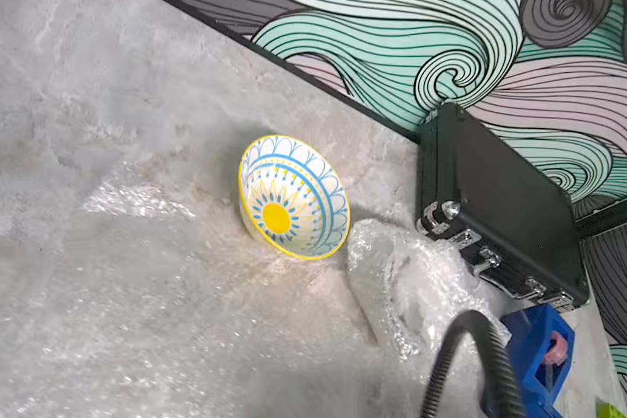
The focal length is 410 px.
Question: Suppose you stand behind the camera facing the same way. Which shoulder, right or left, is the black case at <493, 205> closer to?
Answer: Right

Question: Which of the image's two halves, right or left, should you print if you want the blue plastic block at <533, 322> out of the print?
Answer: Left

